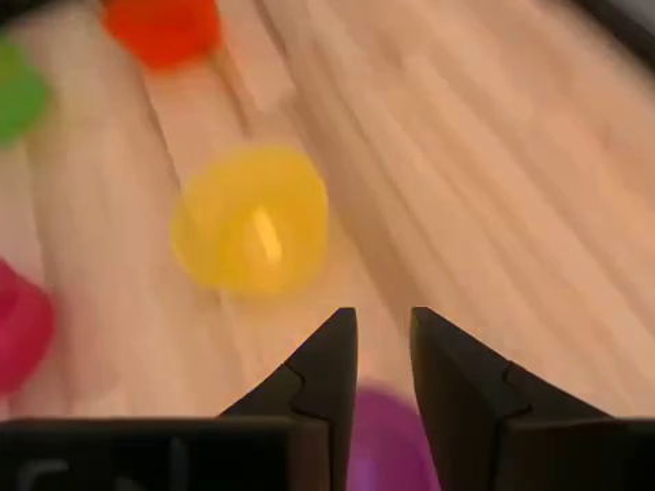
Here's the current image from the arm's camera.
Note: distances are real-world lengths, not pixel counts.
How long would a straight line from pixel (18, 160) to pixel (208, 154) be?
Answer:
Around 21.6 cm
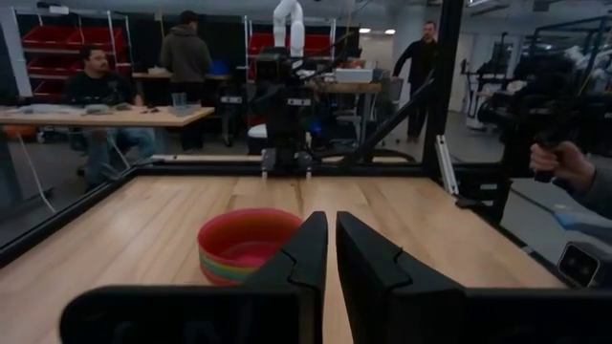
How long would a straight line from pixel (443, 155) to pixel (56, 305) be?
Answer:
Around 74.7 cm
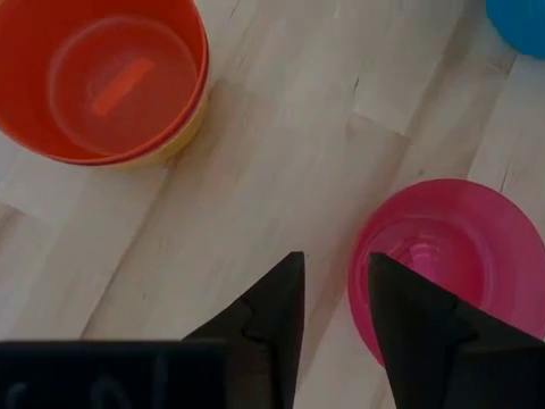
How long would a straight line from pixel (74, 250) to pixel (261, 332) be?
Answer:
Around 22.4 cm
